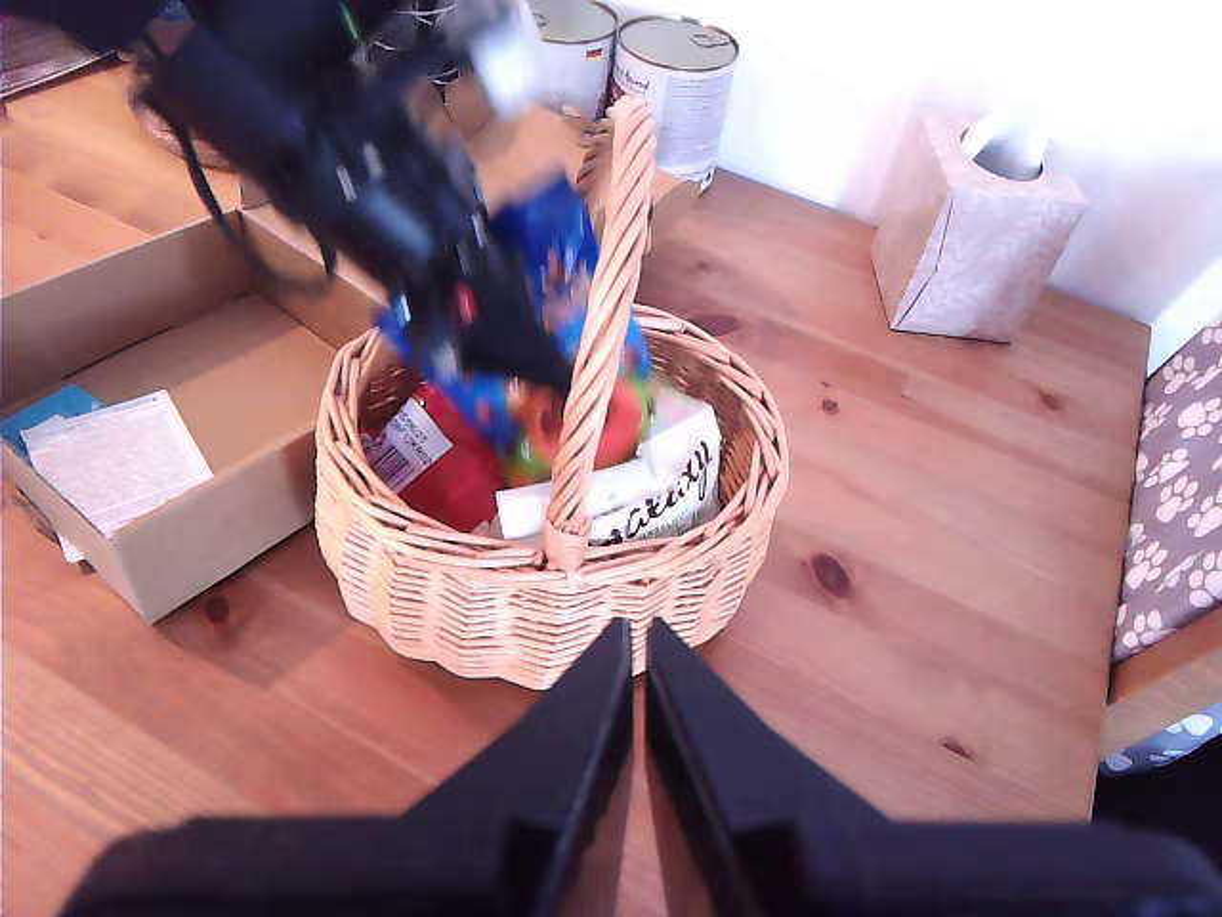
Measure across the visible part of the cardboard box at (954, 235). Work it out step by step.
True span ≈ 14.3 cm
Opposite edges: (885, 201), (1045, 281)
Span in pixels = √((1045 − 885)² + (281 − 201)²) = 179 px
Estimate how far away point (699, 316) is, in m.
0.660
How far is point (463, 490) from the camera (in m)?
0.403
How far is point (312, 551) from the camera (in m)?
0.472
